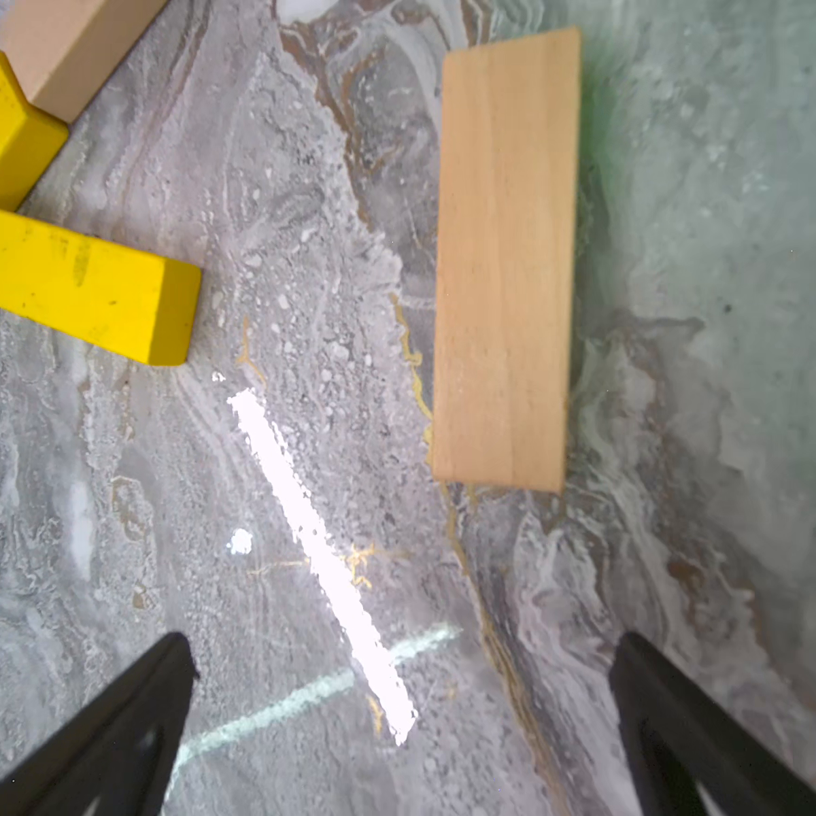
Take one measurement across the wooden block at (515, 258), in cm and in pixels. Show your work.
True size ≈ 2.9 cm
Edge pixels: (437, 256), (573, 260)
Apparent size = √((573 - 437)² + (260 - 256)²) = 136 px
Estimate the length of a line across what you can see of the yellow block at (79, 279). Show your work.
True size ≈ 2.9 cm
Edge pixels: (64, 332), (92, 237)
Apparent size = √((92 - 64)² + (332 - 237)²) = 99 px
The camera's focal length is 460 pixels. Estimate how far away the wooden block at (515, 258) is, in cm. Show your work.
Depth = focal length × true size / apparent size = 460 × 2.9 / 136 = 9.8 cm
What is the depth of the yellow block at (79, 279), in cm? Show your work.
Depth = focal length × true size / apparent size = 460 × 2.9 / 99 = 13.5 cm
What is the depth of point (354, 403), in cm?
12.7
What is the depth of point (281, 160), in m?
0.132
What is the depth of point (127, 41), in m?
0.146
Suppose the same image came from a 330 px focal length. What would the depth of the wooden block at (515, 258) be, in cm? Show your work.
Depth = focal length × true size / apparent size = 330 × 2.9 / 136 = 7.0 cm
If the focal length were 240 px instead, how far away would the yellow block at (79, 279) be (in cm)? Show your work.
Depth = focal length × true size / apparent size = 240 × 2.9 / 99 = 7.0 cm
